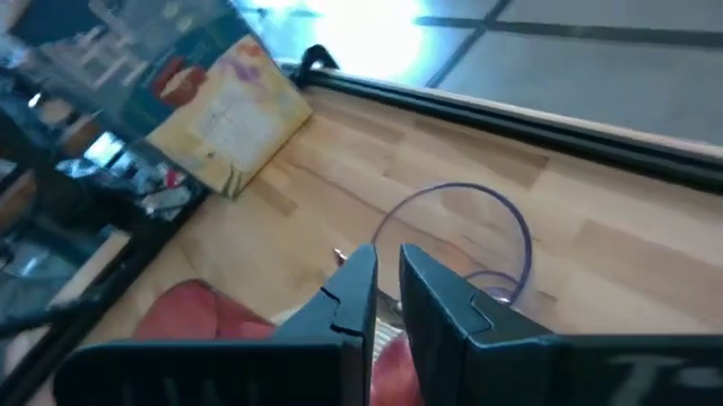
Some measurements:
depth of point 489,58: 167.7 centimetres.
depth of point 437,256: 35.3 centimetres.
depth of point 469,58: 174.9 centimetres.
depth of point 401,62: 200.8 centimetres.
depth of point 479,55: 171.7 centimetres.
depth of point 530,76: 149.9 centimetres.
